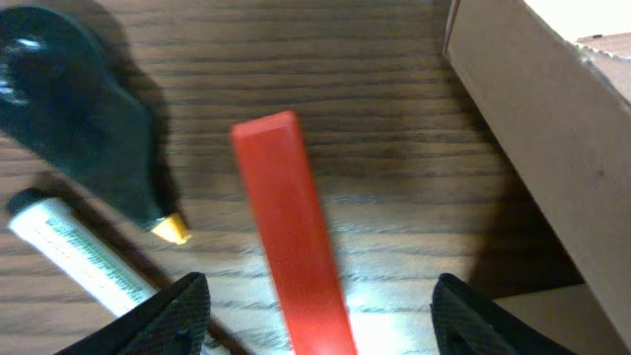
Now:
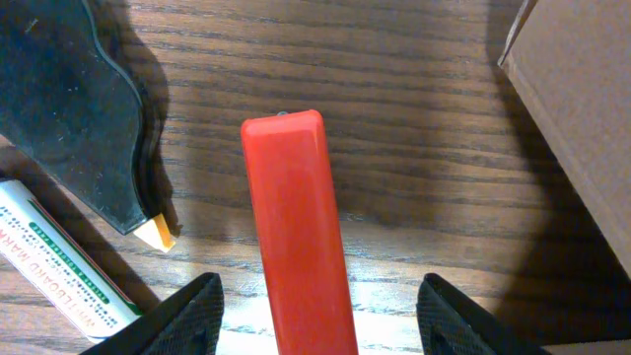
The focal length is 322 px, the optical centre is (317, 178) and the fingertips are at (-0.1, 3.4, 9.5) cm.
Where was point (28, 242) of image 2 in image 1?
[72, 245]
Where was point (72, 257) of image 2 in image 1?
[108, 256]
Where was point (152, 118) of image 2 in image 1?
[158, 134]
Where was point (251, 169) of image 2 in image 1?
[243, 168]
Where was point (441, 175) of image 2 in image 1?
[409, 154]
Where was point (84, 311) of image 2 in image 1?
[121, 300]
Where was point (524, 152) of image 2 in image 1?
[479, 126]
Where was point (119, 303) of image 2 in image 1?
[150, 290]
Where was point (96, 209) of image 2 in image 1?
[122, 214]
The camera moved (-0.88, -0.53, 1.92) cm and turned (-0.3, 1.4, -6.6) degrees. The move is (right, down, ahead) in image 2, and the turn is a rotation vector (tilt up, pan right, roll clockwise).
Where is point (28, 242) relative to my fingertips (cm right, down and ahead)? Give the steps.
Match in image 1: (72, 245)
Lens distortion: small
Corrected for the turn = (72, 245) rotated by (0.3, -1.4, 6.6) degrees = (53, 215)
Parallax in y = 215 - 242 = -27 px
Pixels from centre = 215 - 178 = 37 px
Depth = (focal length * move down - pixels from centre * move ahead) / parallax = (322 * (-0.53) - 37 * 1.92) / (-27) = (-170.66 - 71.04) / (-27) = -241.7 / (-27) = 9.0 cm
Right of the camera: about -8.2 cm
Down from the camera: about 1.8 cm
Offset = (right, down, depth) - fingertips = (-8.2, 1.8, 9.0) - (-0.1, 3.4, 9.5) = (-8.1, -1.6, -0.5) cm
Would the fingertips close on that exact spot? no
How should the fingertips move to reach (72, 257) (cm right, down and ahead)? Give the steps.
Match in image 1: (108, 256)
Lens distortion: small
Corrected for the turn = (108, 256) rotated by (0.3, -1.4, 6.6) degrees = (89, 230)
Parallax in y = 230 - 257 = -27 px
Pixels from centre = 230 - 178 = 52 px
Depth = (focal length * move down - pixels from centre * move ahead) / parallax = (322 * (-0.53) - 52 * 1.92) / (-27) = (-170.66 - 99.84) / (-27) = -270.5 / (-27) = 10.0 cm
Right of the camera: about -7.8 cm
Down from the camera: about 2.5 cm
Offset = (right, down, depth) - fingertips = (-7.8, 2.5, 10.0) - (-0.1, 3.4, 9.5) = (-7.7, -0.9, 0.5) cm
Would the fingertips close on that exact spot? no
